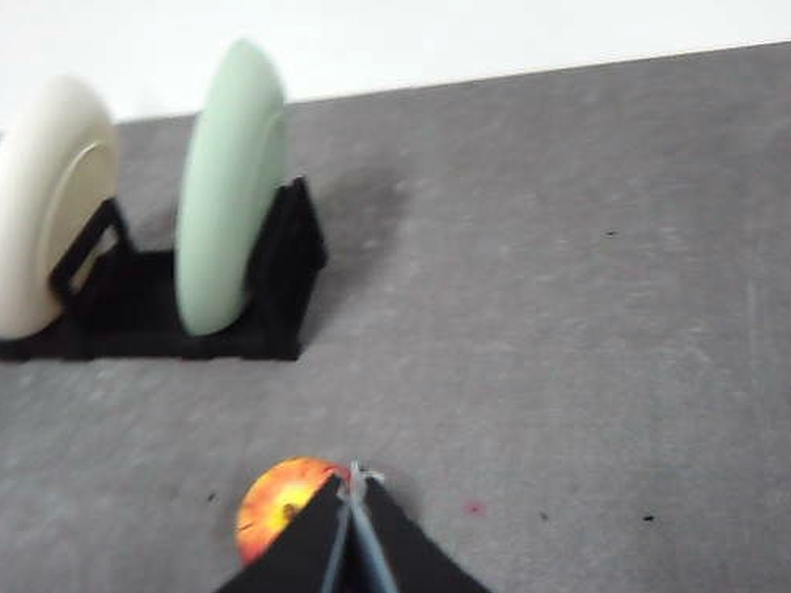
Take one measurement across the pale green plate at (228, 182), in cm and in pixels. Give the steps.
Actual size ≈ 17.9 cm
Edge pixels: (204, 334), (258, 46)
Size in the image = √((258 − 204)² + (334 − 46)²) = 293 px
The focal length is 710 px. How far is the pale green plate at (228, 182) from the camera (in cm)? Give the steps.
Distance = focal length × actual size ÷ size in the image = 710 × 17.9 ÷ 293 = 43.4 cm
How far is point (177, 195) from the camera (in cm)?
69.0
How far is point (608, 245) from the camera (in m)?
0.525
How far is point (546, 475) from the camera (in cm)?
40.1
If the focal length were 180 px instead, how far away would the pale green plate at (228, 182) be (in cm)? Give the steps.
Distance = focal length × actual size ÷ size in the image = 180 × 17.9 ÷ 293 = 11.0 cm
